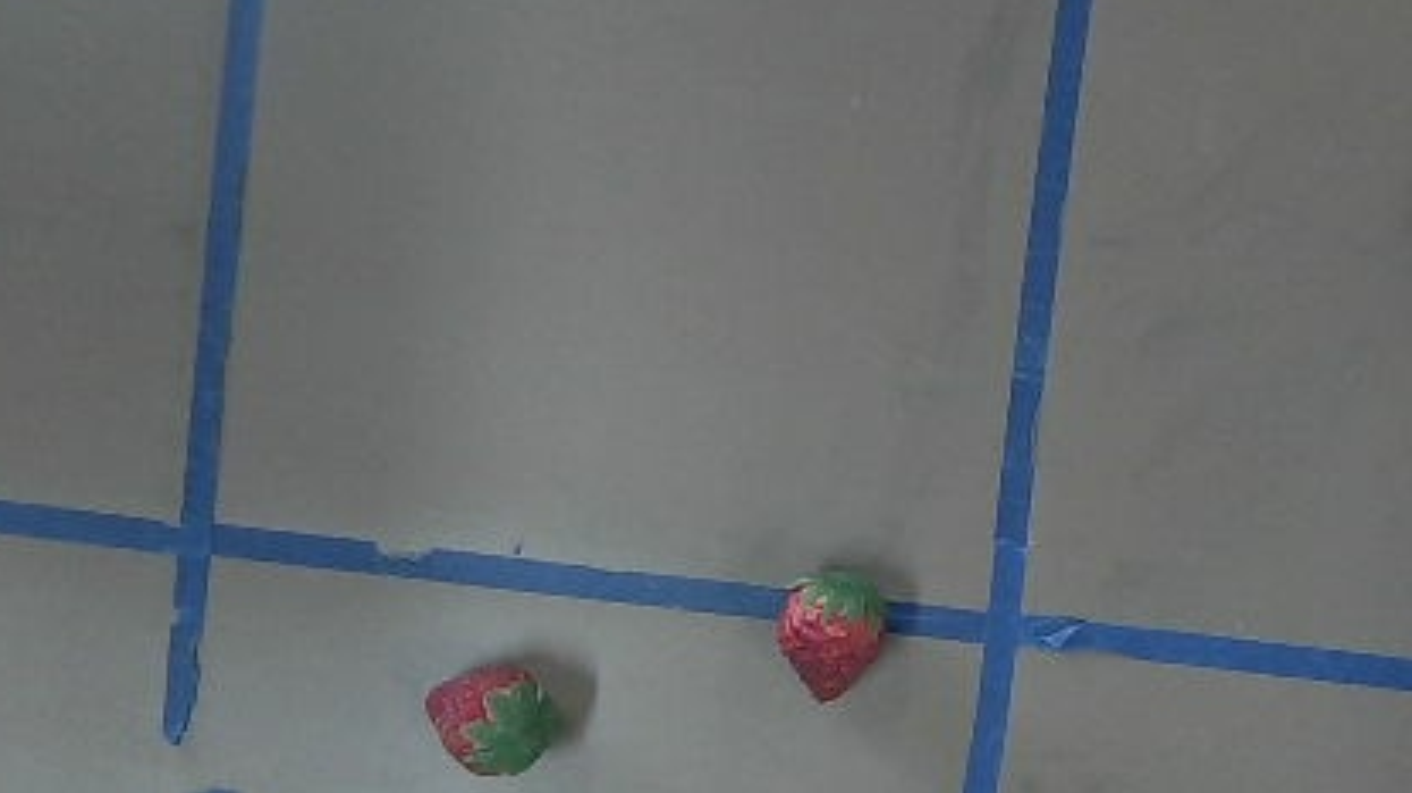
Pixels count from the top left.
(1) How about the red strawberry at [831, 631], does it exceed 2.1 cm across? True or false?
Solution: True.
